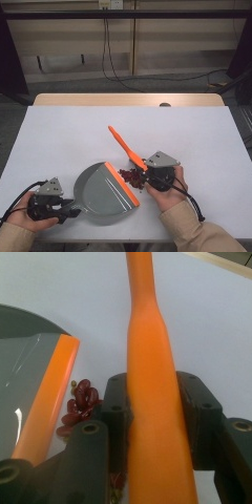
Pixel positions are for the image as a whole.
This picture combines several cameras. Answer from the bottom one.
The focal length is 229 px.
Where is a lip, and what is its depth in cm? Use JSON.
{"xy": [47, 396], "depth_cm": 15.8}
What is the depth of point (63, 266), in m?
0.293
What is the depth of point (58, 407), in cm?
15.6
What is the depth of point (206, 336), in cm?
22.8
